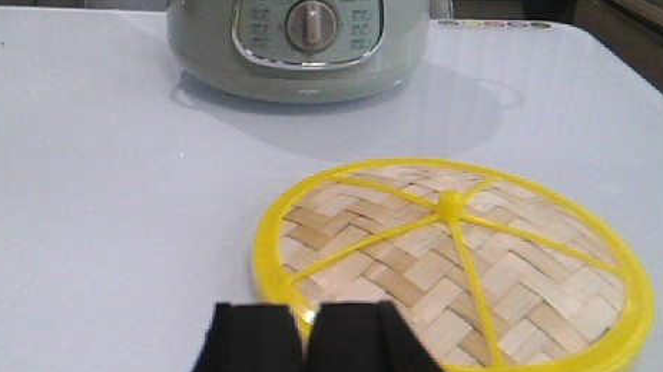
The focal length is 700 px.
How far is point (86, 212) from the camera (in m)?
0.47
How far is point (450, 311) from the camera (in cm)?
34.5
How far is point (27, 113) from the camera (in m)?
0.59
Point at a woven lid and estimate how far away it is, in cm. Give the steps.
Position in the image: (517, 288)
Edge pixels: (284, 195), (635, 354)
Apparent size = sqrt((635 - 284)**2 + (354 - 195)**2) = 385 px
Actual size ~ 21.6 cm
Depth = focal length * actual size / apparent size = 700 * 21.6 / 385 = 39.3 cm
